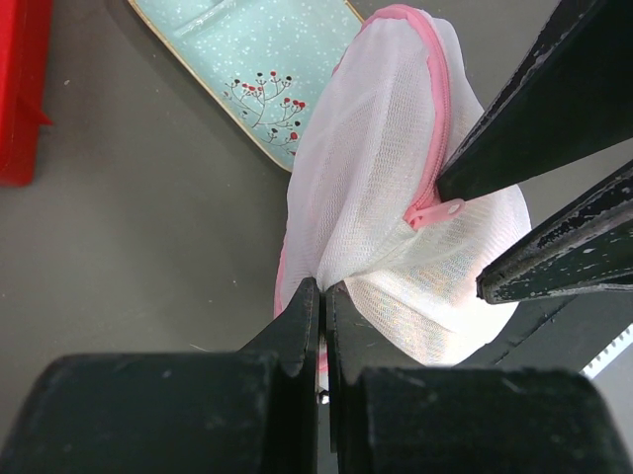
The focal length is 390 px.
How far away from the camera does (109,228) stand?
265 millimetres

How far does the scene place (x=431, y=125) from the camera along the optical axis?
0.417 ft

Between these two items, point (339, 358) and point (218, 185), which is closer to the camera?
point (339, 358)

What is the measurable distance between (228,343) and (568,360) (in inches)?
11.41

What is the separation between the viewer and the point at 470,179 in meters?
0.121

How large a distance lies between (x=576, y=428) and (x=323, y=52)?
0.326m

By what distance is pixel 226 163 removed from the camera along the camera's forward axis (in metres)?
0.290

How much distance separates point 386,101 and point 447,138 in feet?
0.079

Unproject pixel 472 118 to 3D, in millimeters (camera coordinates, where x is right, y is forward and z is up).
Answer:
(56, 142, 44)

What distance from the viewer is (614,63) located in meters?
0.094

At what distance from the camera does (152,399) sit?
0.106 feet

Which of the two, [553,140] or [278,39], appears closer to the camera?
[553,140]

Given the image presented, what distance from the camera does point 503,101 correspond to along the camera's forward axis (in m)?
0.105

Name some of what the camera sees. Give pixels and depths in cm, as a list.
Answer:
- mint tray [248,59]: 29.5 cm

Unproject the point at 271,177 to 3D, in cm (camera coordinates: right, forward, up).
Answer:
(-3.8, 29.7, 4.6)

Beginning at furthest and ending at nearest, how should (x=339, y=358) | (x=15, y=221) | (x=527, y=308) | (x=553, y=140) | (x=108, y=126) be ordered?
(x=527, y=308)
(x=108, y=126)
(x=15, y=221)
(x=553, y=140)
(x=339, y=358)

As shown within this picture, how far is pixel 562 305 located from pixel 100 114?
16.05 inches

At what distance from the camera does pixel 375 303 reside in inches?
5.99
